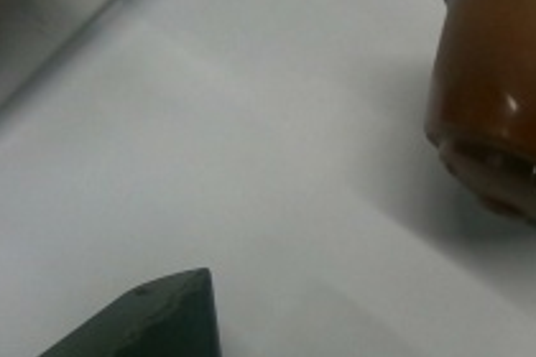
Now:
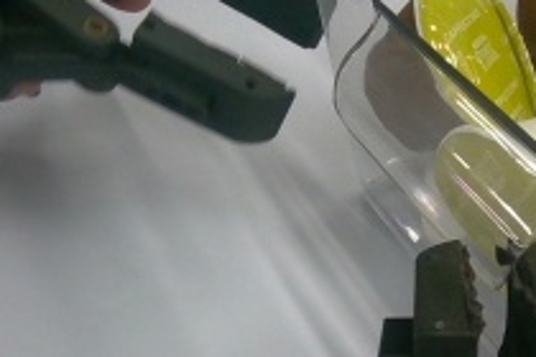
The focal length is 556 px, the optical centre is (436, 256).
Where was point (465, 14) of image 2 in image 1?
out of view
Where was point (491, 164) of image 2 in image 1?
out of view
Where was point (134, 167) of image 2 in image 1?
out of view
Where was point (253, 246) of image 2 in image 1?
out of view
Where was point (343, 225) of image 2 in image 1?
out of view
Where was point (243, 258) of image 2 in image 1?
out of view
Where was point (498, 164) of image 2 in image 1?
out of view
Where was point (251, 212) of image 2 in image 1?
out of view
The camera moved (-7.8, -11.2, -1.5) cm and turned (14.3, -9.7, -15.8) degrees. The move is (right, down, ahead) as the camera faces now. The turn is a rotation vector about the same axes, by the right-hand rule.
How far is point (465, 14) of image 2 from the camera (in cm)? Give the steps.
Same point in image 1: out of view, so can't triangulate
Depth: about 17.8 cm
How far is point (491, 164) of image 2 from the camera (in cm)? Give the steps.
Same point in image 1: out of view, so can't triangulate
Depth: about 12.2 cm
